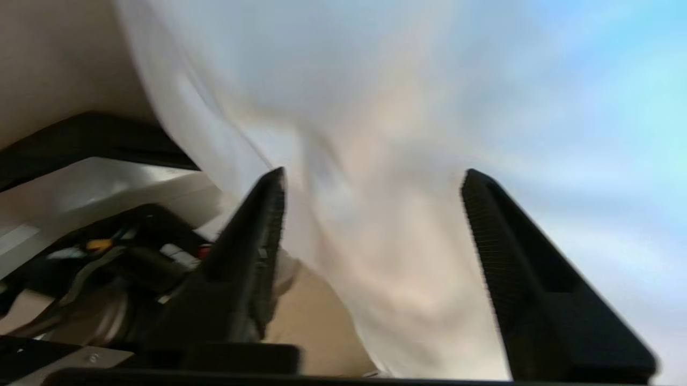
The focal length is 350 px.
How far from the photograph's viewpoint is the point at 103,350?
378 millimetres

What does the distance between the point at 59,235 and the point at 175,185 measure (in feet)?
0.565

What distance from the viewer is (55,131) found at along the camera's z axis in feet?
1.420

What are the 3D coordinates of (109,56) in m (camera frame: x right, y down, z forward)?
(-0.361, -0.222, 0.524)

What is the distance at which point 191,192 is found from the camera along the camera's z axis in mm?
471

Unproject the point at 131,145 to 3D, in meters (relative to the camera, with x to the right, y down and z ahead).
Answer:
(-0.269, -0.071, 0.434)

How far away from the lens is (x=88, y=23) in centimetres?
49.3

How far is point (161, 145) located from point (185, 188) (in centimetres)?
6.2

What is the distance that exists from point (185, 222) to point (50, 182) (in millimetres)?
163

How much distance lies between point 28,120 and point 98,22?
0.174 metres

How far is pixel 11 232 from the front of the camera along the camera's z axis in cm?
42.5

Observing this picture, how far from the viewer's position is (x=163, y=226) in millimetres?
506

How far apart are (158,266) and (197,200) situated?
0.182 meters

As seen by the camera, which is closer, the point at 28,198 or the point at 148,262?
the point at 28,198

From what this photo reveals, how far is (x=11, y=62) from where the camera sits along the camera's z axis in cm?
46.8

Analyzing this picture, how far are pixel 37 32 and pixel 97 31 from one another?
0.070 meters

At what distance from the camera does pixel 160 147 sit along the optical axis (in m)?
0.440

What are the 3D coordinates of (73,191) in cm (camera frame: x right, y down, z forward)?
(-33.6, -1.3, 42.4)

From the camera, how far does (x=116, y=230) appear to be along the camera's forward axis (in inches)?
19.92
